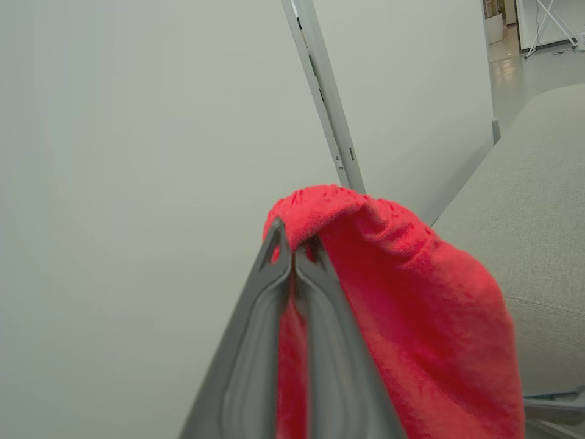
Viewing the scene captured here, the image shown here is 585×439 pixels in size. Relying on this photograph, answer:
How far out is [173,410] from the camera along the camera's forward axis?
556 mm

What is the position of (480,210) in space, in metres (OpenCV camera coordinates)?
(0.374, -0.019, 0.594)

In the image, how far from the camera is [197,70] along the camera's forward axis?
49.1cm

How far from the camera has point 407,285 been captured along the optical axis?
0.104m

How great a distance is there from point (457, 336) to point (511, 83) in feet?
11.746

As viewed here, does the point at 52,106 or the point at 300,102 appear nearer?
the point at 52,106

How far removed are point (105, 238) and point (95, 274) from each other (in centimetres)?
5.7

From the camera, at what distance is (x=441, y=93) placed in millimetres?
1014

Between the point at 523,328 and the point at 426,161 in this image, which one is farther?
the point at 426,161

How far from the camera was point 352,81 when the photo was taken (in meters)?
0.745

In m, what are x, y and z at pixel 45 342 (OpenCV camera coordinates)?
(-0.357, 0.178, 0.411)

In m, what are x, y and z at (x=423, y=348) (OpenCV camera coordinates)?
(0.048, 0.047, 0.110)

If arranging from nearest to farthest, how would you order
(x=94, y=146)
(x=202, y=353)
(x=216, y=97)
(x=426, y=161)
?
1. (x=94, y=146)
2. (x=216, y=97)
3. (x=202, y=353)
4. (x=426, y=161)

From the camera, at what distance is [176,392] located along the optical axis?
55.6 cm

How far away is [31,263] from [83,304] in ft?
0.308

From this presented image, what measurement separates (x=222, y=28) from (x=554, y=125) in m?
0.872

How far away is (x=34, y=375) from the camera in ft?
1.334

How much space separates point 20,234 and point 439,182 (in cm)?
116.0

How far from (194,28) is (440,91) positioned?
2.838 ft

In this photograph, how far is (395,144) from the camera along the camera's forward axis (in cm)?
89.5

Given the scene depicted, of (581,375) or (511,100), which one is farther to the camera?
(511,100)

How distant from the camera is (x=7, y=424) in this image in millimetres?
391

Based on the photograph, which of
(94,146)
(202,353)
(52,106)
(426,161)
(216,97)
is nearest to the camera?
(52,106)
